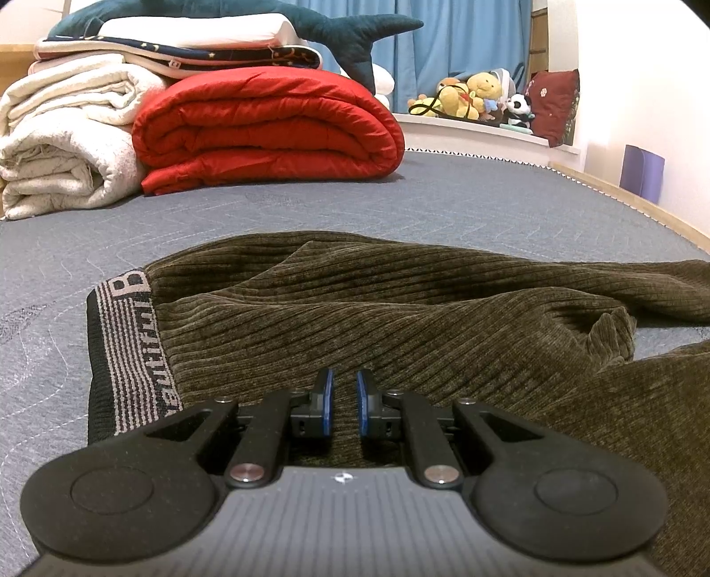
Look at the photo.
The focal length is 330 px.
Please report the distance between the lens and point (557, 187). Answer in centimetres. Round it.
77
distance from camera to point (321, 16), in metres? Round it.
0.60
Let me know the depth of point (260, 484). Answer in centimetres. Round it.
6
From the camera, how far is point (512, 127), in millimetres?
1155
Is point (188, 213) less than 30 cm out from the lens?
Nope
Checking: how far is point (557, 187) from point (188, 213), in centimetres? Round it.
92
